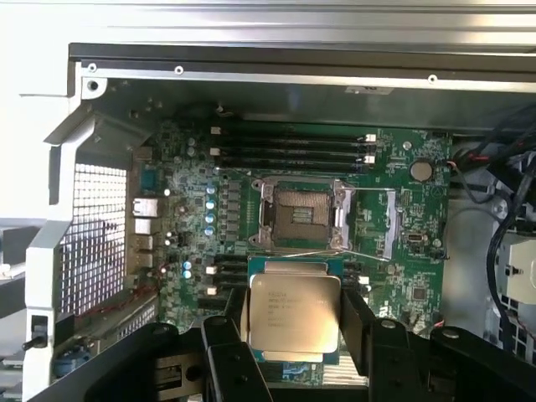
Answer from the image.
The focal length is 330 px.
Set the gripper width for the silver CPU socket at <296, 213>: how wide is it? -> ~3.4 inches.
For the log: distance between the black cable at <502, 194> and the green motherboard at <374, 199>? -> ~5.1 inches.
